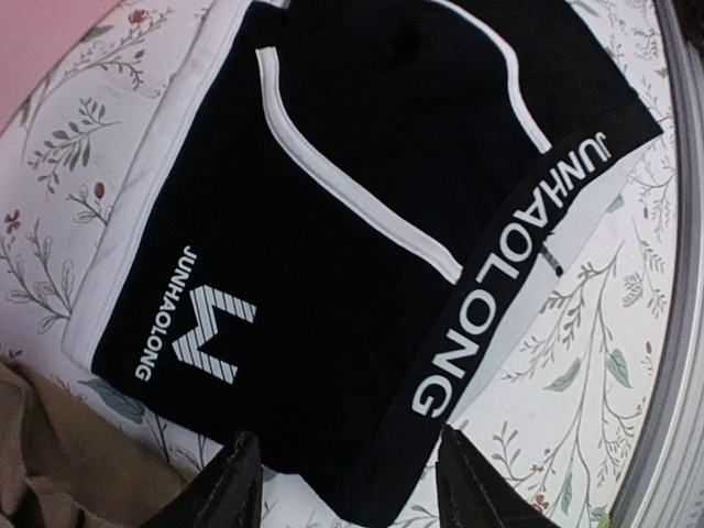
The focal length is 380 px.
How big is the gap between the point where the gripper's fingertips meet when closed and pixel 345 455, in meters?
0.06

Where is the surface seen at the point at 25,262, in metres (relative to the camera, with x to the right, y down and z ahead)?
(-0.155, 0.002, 0.134)

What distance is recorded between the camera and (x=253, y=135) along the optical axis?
0.15 m

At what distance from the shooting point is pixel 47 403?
0.12 meters

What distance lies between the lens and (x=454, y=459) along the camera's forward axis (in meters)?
0.08

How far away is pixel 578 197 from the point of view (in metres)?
0.18

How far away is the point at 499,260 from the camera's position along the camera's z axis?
0.540 feet

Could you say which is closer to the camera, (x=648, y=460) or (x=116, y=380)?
(x=116, y=380)

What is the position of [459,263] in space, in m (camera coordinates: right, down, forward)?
(0.049, 0.002, 0.161)

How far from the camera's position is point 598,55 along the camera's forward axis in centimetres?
20.3

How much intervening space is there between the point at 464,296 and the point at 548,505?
0.14m

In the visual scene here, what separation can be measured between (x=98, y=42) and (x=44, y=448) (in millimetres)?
204

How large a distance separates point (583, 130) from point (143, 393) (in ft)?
0.88

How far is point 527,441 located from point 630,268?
0.12 m

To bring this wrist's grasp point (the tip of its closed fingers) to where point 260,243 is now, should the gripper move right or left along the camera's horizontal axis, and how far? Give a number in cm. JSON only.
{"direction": "left", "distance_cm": 3.7}

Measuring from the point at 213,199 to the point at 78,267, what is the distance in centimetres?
7.2

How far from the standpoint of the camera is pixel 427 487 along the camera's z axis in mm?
152

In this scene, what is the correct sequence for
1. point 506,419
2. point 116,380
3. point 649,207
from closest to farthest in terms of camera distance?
point 116,380 → point 506,419 → point 649,207

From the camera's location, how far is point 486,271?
163mm

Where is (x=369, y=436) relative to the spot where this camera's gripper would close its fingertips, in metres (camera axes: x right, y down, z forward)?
(0.008, 0.024, 0.054)

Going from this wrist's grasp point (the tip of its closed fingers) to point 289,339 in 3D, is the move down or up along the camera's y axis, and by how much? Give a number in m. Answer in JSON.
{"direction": "up", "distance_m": 0.019}

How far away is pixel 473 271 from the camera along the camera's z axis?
0.531 feet

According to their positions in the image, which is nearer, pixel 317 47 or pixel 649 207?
pixel 317 47

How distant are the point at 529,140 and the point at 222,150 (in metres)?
0.15

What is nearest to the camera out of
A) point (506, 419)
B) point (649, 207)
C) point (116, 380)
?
point (116, 380)

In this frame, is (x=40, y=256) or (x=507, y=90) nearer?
(x=40, y=256)

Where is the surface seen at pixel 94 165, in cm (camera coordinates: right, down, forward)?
(-12.0, -4.4, 14.5)
